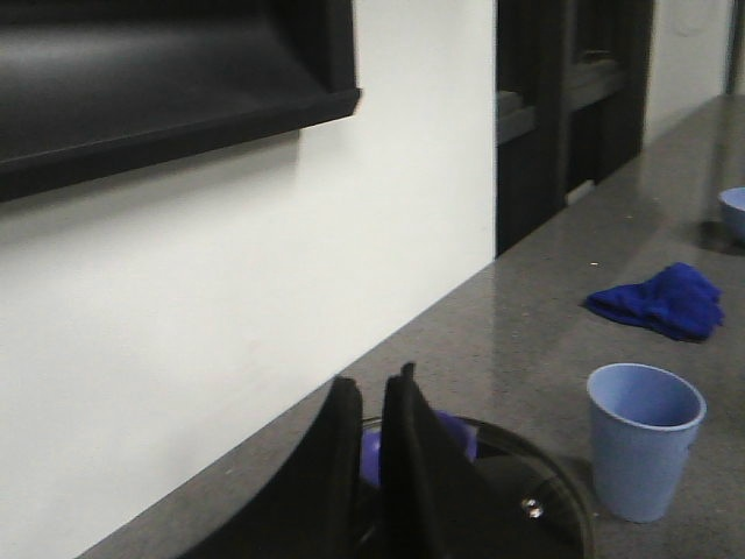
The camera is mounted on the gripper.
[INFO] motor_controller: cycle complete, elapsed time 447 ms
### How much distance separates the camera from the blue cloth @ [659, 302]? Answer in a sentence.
That's 73.7cm.

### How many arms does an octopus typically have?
Eight

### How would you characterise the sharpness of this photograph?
Somewhat soft and grainy

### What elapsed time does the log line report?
447 ms

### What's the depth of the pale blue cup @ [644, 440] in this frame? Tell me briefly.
42.2cm, roughly.

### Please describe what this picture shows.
A tilted view of a grey countertop beside a white wall shows dark gripper fingers over a round dark container with a purple object inside, near a light blue cup and a crumpled blue cloth.

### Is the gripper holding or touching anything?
The dark fingers extend over a round dark container with a purple object inside, but it is unclear whether they are touching anything.

